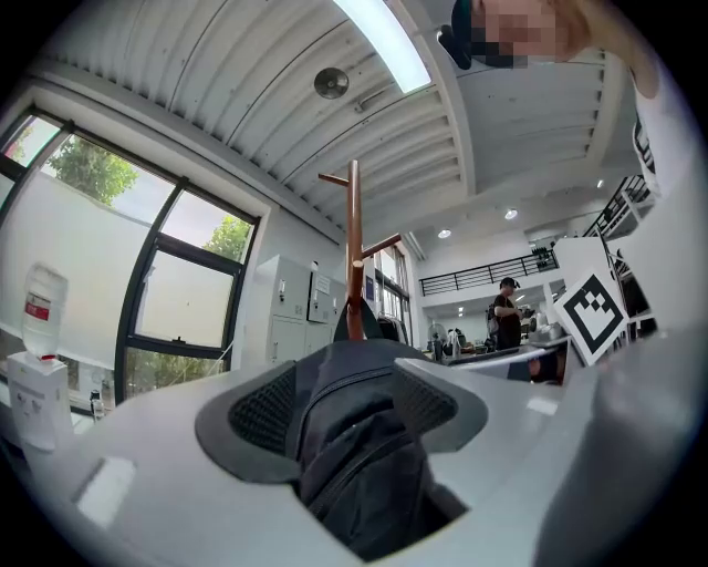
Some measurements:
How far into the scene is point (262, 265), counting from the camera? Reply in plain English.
The depth is 1.33 meters.
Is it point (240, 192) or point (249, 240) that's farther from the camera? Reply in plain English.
The more distant is point (249, 240).
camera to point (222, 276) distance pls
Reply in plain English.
Estimated at 1.46 meters.
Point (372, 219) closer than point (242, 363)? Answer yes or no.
no
